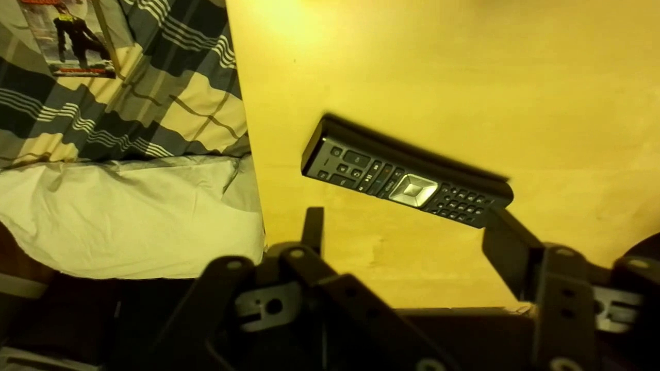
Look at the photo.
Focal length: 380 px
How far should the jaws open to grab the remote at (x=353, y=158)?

~5.0 centimetres

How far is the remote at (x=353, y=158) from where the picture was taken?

~30.1 centimetres

